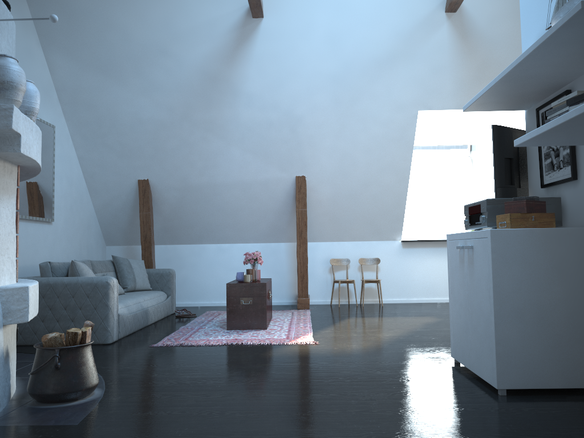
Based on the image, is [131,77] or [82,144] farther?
[82,144]

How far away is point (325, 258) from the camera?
778 cm

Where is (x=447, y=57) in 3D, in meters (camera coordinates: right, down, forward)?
(1.87, -1.93, 6.06)

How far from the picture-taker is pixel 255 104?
6434mm

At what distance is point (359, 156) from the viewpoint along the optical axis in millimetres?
6884

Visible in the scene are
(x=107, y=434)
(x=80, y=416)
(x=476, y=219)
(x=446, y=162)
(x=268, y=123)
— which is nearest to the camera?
(x=107, y=434)

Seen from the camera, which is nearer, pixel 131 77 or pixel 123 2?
pixel 123 2

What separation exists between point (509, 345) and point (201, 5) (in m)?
4.81

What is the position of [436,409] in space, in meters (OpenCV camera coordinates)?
(0.73, 0.97, 2.57)

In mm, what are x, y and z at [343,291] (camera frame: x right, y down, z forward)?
(781, 1113, 7740)

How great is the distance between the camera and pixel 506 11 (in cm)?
574

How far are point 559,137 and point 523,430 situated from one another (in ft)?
4.81

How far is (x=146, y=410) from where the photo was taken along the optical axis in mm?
2639

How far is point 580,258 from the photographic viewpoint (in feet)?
9.27

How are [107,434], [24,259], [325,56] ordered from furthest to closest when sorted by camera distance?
[325,56]
[24,259]
[107,434]

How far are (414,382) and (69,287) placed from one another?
3.20m

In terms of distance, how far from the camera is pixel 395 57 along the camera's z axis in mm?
6062

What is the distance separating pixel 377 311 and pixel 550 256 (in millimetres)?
4005

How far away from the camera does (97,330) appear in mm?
4590

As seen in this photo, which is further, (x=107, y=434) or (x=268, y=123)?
(x=268, y=123)

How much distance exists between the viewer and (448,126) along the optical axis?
7.34 m

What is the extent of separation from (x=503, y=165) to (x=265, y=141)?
3.64 m

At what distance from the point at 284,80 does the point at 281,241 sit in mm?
2581
